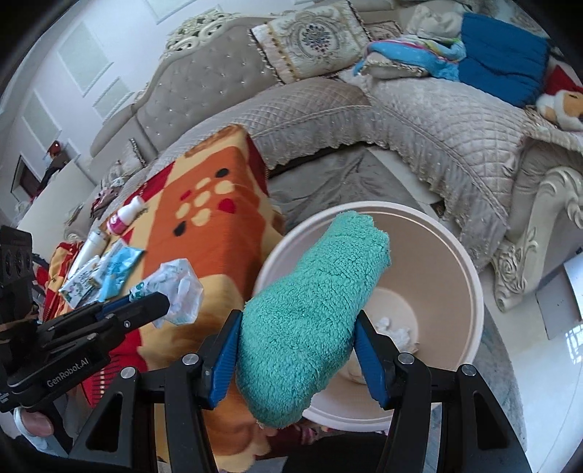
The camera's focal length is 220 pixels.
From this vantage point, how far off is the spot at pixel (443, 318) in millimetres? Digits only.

261

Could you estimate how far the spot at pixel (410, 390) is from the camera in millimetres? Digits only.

56

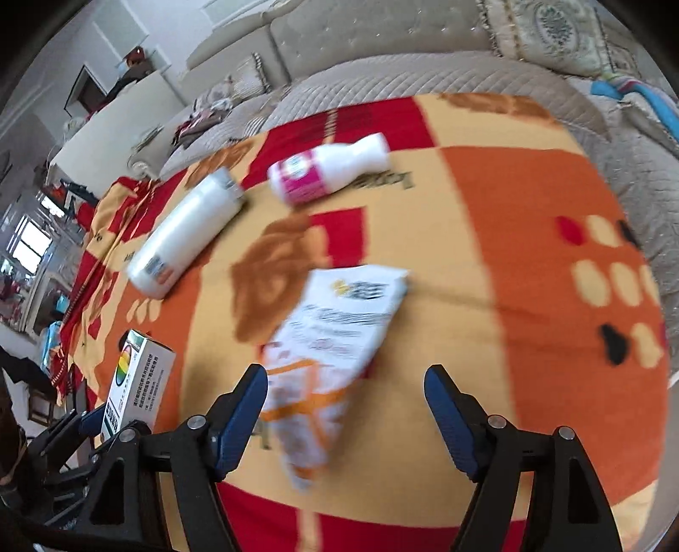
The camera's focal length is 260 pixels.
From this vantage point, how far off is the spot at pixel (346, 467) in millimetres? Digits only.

134

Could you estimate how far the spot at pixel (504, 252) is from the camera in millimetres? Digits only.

157

